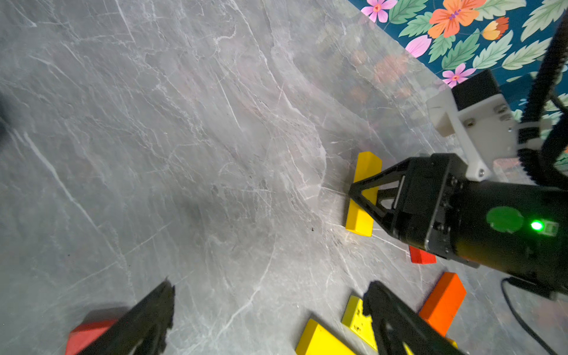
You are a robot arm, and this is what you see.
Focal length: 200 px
1. Is the robot's tool lined up with the yellow block at (359, 222), allowing 5 cm of error? Answer yes or no.
No
2. Please estimate the fingertips' distance from the red block at (424, 259). (in cm) Use a full sentence.
From the end effector fingertips to the red block at (424, 259) it is 25.5 cm.
3. What's the distance to the yellow block at (359, 222) from the camera position? (in cm) Use a full sentence.
From where the picture was taken, the yellow block at (359, 222) is about 22.2 cm away.
